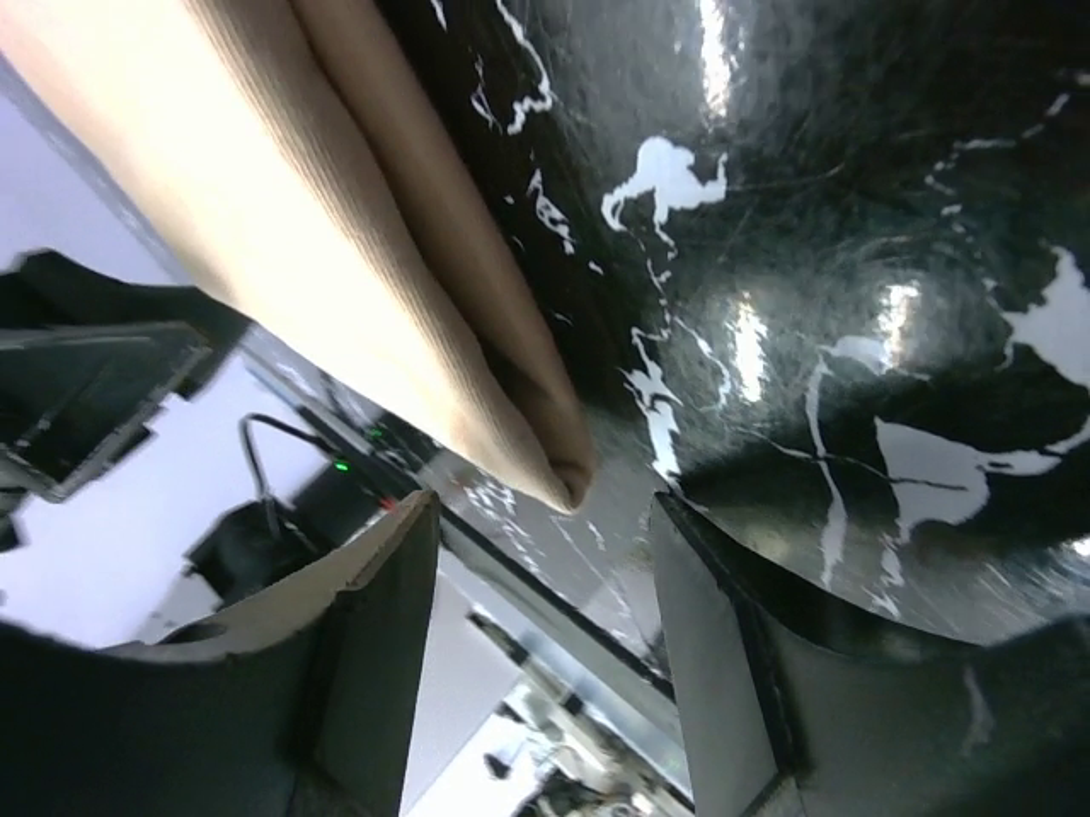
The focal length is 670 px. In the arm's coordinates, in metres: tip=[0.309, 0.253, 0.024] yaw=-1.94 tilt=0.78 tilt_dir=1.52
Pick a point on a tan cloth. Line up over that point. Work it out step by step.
Tan cloth: at (269, 128)
Where the gripper would land: (599, 446)
Error right in the image ~ -0.041 m
Error up in the image ~ 0.082 m
Image right, in the arm's axes = (cos(yaw), sin(yaw)) = (cos(-1.94), sin(-1.94)) = (-0.361, -0.933)
Image up, in the arm's axes = (-sin(yaw), cos(yaw)) = (0.933, -0.361)
Move = error right * image right + error up * image up = -0.041 * (-0.361, -0.933) + 0.082 * (0.933, -0.361) = (0.091, 0.009) m
Goal = tip + move = (0.309, 0.253) + (0.091, 0.009) = (0.400, 0.262) m
Distance to move = sqrt(0.091**2 + 0.009**2) = 0.091 m
Lined up before moving (within 0.02 m)? 0.091 >= 0.02, so no
